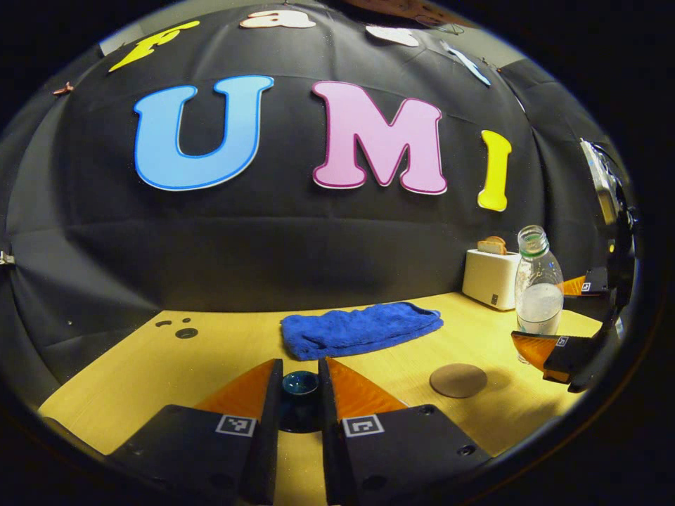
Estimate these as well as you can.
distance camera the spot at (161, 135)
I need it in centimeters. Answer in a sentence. From where the picture was taken, the spot at (161, 135) is about 30.1cm away.
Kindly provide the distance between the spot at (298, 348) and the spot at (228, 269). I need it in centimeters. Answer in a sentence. The spot at (298, 348) and the spot at (228, 269) are 26.3cm apart.
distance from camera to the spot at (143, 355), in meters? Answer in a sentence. The camera is separated from the spot at (143, 355) by 0.268m.
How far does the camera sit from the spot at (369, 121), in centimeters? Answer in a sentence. The camera sees the spot at (369, 121) at a depth of 43.5cm.
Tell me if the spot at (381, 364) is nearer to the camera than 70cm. yes
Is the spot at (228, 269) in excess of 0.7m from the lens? no
